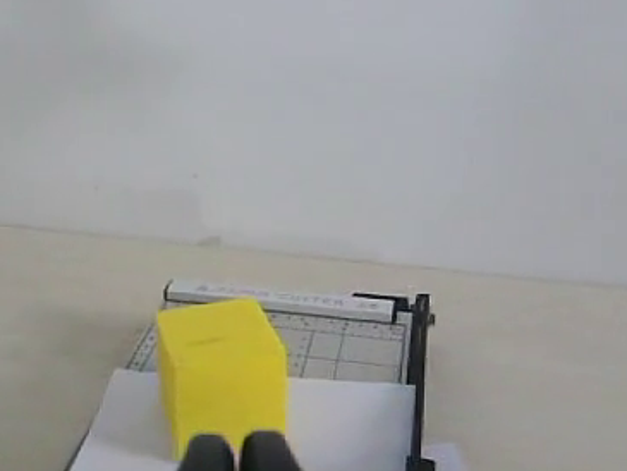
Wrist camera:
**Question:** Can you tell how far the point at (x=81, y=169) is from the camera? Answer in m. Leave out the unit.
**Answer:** 0.747

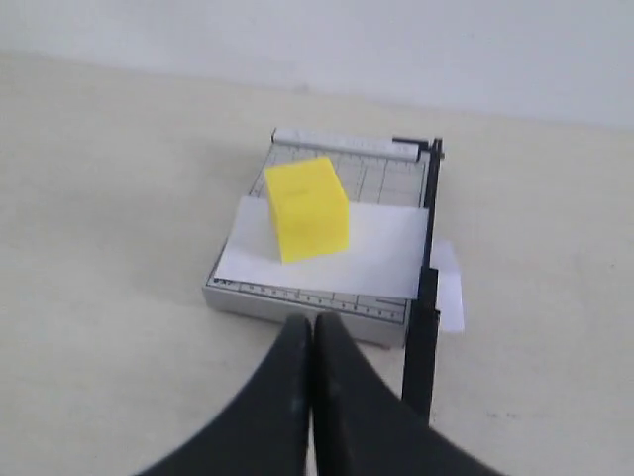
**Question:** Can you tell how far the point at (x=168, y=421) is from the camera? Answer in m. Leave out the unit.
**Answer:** 0.382

